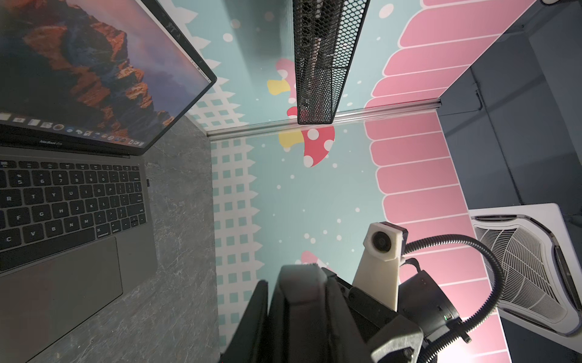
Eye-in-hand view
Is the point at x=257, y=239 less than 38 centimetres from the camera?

no

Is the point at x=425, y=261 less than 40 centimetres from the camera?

no

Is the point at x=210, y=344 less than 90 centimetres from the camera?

yes

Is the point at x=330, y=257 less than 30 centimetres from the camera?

no

